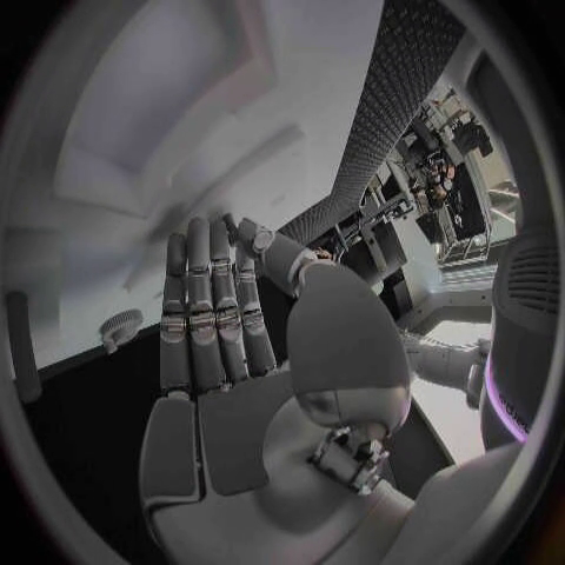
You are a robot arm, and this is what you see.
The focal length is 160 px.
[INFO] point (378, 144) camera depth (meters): 0.154
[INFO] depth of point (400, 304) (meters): 2.705
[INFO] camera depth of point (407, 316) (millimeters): 2617
